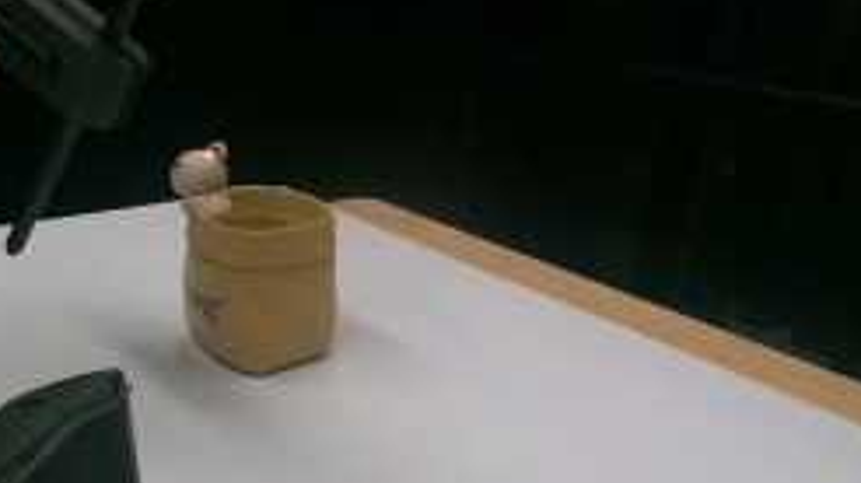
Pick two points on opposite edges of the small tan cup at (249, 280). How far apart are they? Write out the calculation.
Real size ≈ 7.3 cm
Edges: (187, 280), (334, 280)
Apparent size = 334 − 187 = 147 px
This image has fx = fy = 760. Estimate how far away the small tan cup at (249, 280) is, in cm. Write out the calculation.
Depth = focal length × real size / apparent size = 760 × 7.3 / 147 = 37.7 cm
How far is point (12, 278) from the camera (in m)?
0.470
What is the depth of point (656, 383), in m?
0.413
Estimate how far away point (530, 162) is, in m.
1.719
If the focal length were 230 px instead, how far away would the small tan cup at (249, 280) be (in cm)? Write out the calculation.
Depth = focal length × real size / apparent size = 230 × 7.3 / 147 = 11.4 cm
